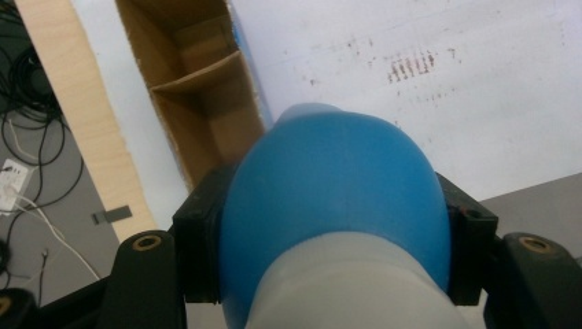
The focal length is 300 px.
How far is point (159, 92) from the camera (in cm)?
30.7
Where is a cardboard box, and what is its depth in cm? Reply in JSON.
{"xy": [188, 56], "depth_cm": 44.1}
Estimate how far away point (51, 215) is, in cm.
121.6
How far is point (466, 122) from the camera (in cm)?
46.9
